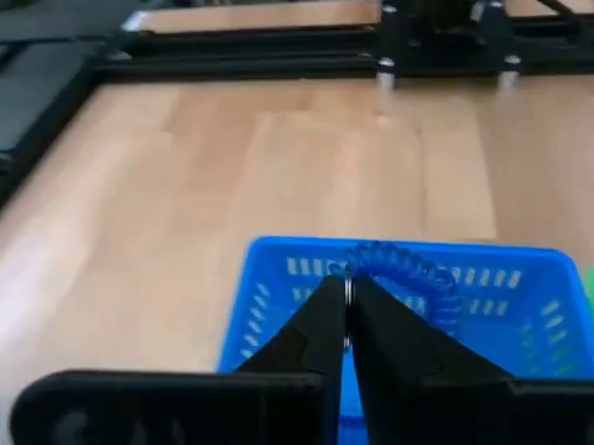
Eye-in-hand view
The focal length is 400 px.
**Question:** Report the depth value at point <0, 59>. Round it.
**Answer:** 240 centimetres.

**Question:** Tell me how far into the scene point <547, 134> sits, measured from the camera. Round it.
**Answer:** 31 centimetres.

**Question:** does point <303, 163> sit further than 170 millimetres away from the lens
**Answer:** Yes.

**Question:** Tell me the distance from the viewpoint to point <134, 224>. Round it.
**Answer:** 30 centimetres.

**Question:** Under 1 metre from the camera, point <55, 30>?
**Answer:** No.

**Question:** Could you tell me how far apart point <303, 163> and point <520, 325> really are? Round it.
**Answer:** 19 centimetres.

